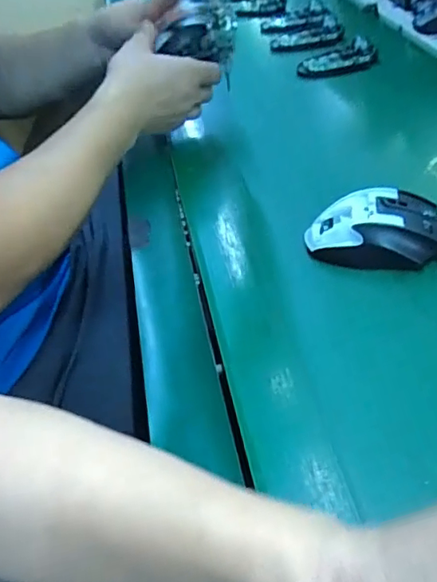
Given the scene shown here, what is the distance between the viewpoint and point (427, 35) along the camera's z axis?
0.86 m

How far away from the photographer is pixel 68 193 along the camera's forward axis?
1.591ft

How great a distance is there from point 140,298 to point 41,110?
1.591 ft

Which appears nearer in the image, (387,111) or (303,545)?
(303,545)

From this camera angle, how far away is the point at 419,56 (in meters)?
0.88

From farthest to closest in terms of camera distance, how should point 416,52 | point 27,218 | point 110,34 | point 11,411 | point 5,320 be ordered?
1. point 416,52
2. point 110,34
3. point 5,320
4. point 27,218
5. point 11,411

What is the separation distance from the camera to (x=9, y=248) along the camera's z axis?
0.46 metres

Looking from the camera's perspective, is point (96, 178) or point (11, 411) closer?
point (11, 411)

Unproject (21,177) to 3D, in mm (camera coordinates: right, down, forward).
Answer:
(-163, -94, 471)

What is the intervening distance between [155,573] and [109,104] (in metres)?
0.44

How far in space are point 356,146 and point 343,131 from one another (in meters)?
0.03

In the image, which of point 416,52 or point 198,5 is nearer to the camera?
point 198,5

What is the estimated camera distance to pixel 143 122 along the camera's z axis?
1.864ft

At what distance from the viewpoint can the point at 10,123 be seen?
82.8 cm

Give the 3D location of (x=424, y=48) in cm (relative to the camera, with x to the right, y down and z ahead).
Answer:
(32.6, -38.1, 86.9)

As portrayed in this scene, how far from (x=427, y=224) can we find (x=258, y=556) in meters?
0.33

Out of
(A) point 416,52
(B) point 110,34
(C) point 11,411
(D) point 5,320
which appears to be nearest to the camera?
(C) point 11,411

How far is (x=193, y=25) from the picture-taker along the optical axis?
0.63 m

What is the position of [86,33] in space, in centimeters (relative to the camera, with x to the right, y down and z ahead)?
(-15.1, -29.7, 65.9)

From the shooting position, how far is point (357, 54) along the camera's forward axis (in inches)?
31.68

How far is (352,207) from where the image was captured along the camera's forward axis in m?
0.45

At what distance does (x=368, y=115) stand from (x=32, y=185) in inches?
25.94

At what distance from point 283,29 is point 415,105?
0.27 meters
